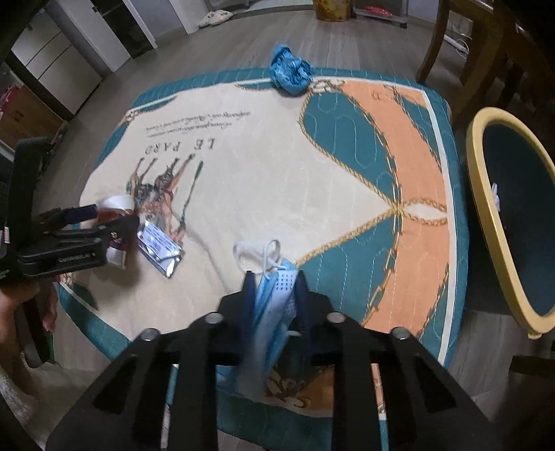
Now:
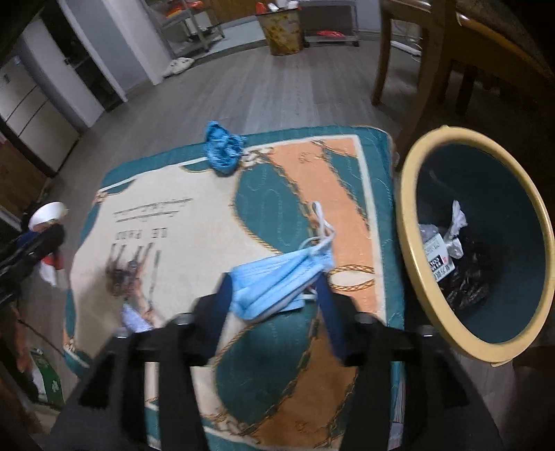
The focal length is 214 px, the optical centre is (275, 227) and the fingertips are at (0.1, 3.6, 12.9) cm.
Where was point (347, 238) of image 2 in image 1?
[423, 173]
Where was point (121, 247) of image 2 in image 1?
[152, 161]
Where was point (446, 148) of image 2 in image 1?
[499, 127]
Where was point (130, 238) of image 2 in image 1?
[165, 151]
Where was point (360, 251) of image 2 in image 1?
[435, 188]
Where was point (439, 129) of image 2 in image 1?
[495, 108]
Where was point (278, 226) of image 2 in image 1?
[354, 148]
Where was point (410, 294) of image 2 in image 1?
[474, 243]
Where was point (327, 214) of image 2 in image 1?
[403, 148]
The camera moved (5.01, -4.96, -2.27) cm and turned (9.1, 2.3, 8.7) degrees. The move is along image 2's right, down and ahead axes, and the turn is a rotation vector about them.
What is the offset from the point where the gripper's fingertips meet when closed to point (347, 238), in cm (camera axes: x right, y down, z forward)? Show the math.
Same point in image 1: (423, 173)
Lens distortion: too large to triangulate
Depth by eye ≈ 18.1 cm
Right of the camera ≈ 6.4 cm
Down from the camera ≈ 1.0 cm
Offset = (right, down, depth) − fingertips = (6.4, 1.0, 18.1) − (0.1, 3.6, 12.9) = (6.3, -2.6, 5.2) cm
Would the fingertips close on that exact spot? no
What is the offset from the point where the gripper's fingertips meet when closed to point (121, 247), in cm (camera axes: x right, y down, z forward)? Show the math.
Same point in image 1: (152, 161)
Lens distortion: too large to triangulate
Depth by eye ≈ 24.6 cm
Right of the camera ≈ -21.9 cm
Down from the camera ≈ 2.9 cm
Offset = (right, down, depth) − fingertips = (-21.9, 2.9, 24.6) − (0.1, 3.6, 12.9) = (-22.0, -0.7, 11.7) cm
Would the fingertips close on that exact spot? no
